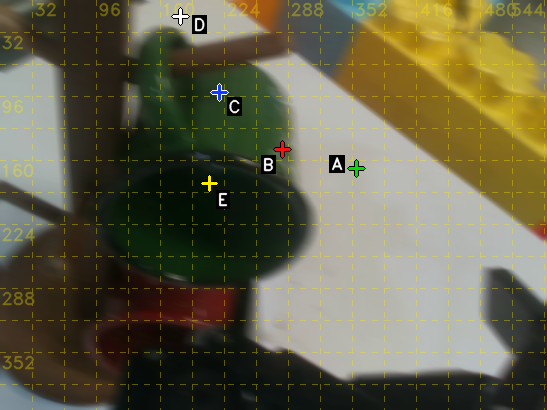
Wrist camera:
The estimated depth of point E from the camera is 26.8 centimetres.
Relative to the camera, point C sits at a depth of 22.4 centimetres.
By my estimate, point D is 60.6 centimetres from the camera.
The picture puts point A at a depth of 54.8 centimetres.
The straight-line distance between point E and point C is 5.9 centimetres.
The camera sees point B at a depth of 22.2 centimetres.
